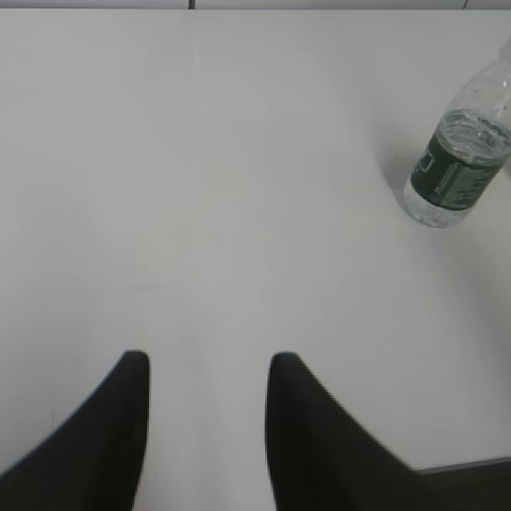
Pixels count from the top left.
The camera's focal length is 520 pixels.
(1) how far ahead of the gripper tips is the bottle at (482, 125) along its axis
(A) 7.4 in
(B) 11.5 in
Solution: B
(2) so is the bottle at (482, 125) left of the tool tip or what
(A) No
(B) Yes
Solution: A
